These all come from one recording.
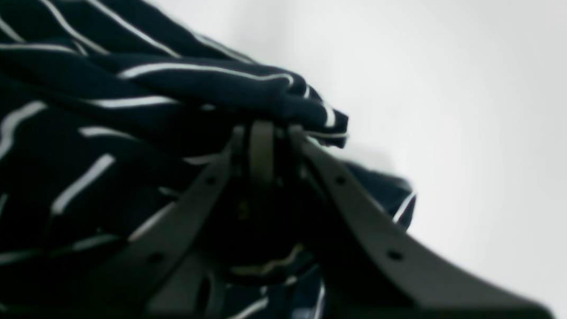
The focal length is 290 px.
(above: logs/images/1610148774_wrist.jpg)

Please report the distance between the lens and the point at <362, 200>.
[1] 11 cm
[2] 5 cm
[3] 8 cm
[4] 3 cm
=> [3] 8 cm
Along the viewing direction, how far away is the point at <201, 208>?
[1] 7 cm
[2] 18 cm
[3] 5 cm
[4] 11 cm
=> [1] 7 cm
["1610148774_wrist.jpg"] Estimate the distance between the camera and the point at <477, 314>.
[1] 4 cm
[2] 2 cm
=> [1] 4 cm
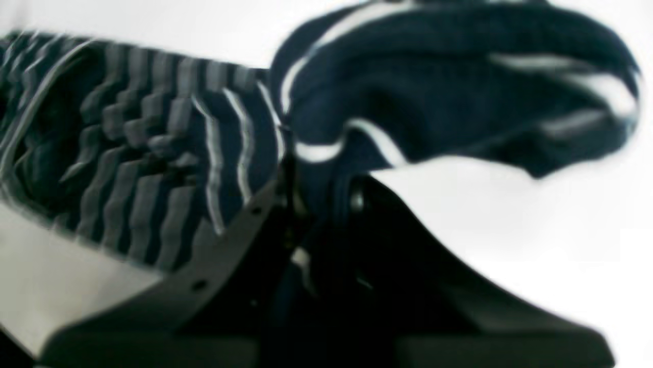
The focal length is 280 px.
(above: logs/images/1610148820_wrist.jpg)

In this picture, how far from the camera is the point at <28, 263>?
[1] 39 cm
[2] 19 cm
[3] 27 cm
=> [3] 27 cm
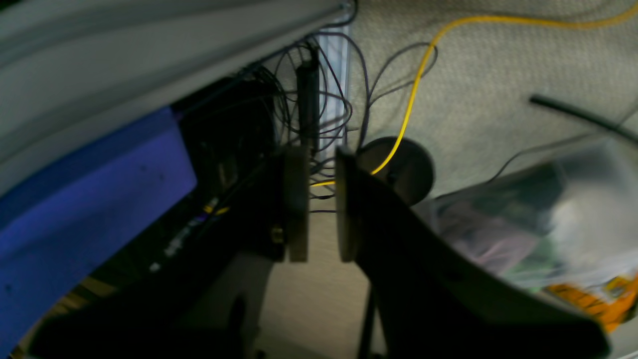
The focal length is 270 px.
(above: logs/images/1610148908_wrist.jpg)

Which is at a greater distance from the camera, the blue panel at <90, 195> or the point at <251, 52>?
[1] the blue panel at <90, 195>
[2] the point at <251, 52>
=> [2] the point at <251, 52>
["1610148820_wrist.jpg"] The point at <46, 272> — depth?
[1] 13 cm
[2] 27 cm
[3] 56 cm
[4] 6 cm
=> [2] 27 cm
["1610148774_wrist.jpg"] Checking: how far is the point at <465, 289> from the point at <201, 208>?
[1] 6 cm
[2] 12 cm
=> [1] 6 cm
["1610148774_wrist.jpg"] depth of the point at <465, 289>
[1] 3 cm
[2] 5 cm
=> [2] 5 cm
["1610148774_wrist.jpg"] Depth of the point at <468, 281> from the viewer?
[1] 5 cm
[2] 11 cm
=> [1] 5 cm
